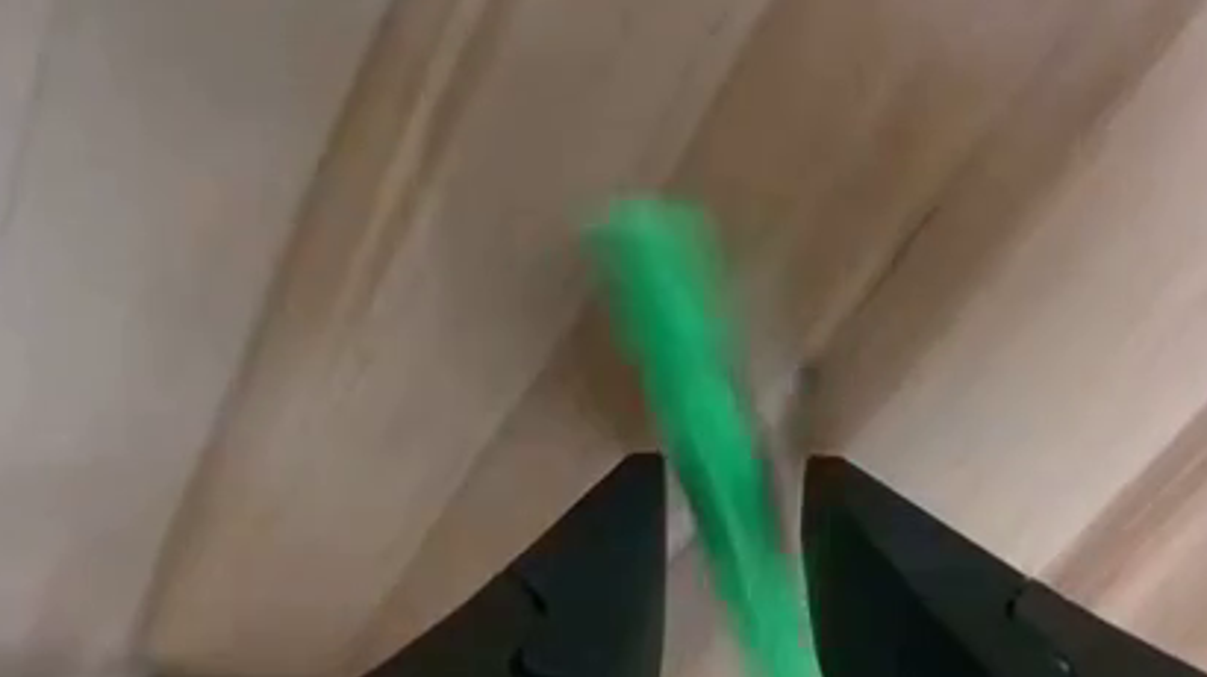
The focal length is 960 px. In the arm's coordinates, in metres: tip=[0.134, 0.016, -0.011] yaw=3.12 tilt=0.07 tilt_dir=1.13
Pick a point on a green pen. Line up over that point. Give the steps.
Green pen: pixel (696, 375)
Going straight down, the gripper lands at: (749, 484)
Offset right in the image ≈ -0.006 m
Offset up in the image ≈ 0.014 m
Image right, in the arm's axes = (cos(yaw), sin(yaw)) = (cos(3.12), sin(3.12)) = (-1.000, 0.022)
Image up, in the arm's axes = (-sin(yaw), cos(yaw)) = (-0.022, -1.000)
Move = offset right · image right + offset up · image up = -0.006 · (-1.000, 0.022) + 0.014 · (-0.022, -1.000) = (0.006, -0.014) m
Target = tip + move = (0.134, 0.016) + (0.006, -0.014) = (0.140, 0.002) m
Distance to move = √(0.006² + (-0.014)²) = 0.015 m
Already lined up (within 0.02 m)? 0.015 < 0.02, so yes
